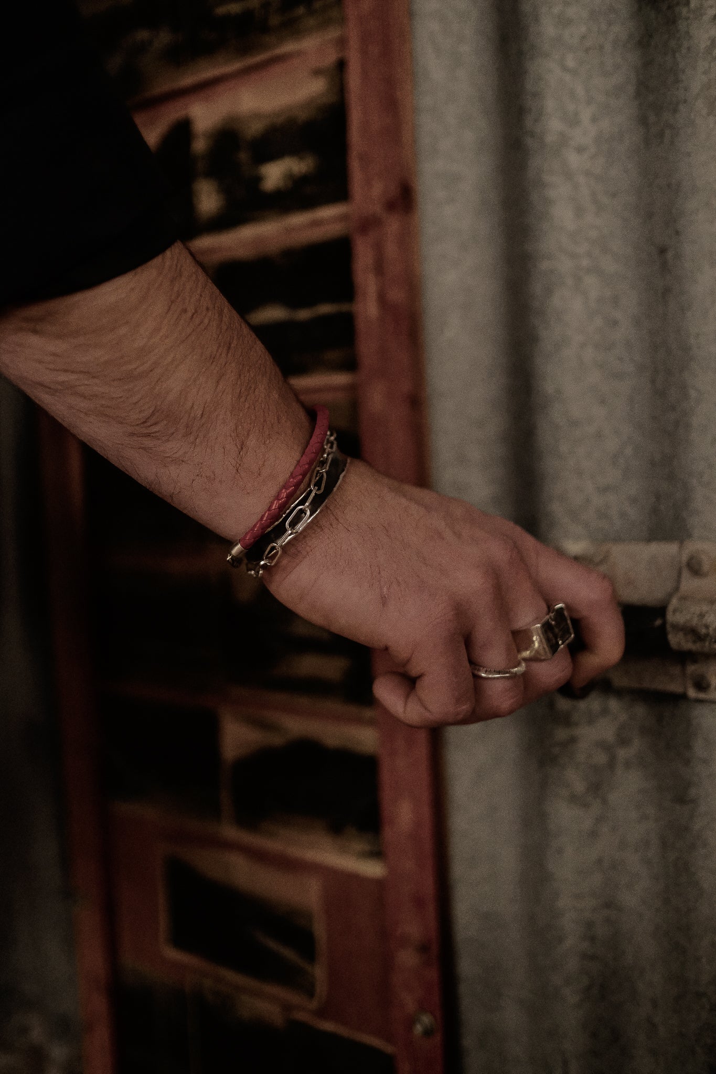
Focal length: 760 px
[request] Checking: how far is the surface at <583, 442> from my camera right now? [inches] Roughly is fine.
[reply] From the viewpoint of this photo, the surface at <583, 442> is 16 inches away.
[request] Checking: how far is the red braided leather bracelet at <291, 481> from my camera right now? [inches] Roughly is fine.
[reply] From the viewpoint of this photo, the red braided leather bracelet at <291, 481> is 12 inches away.
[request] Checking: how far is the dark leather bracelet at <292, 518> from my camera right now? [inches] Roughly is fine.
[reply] From the viewpoint of this photo, the dark leather bracelet at <292, 518> is 12 inches away.
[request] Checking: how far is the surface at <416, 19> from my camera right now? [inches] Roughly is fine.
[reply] From the viewpoint of this photo, the surface at <416, 19> is 16 inches away.
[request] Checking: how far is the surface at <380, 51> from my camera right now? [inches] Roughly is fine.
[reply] From the viewpoint of this photo, the surface at <380, 51> is 16 inches away.
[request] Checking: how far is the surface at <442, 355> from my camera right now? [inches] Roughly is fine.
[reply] From the viewpoint of this photo, the surface at <442, 355> is 17 inches away.
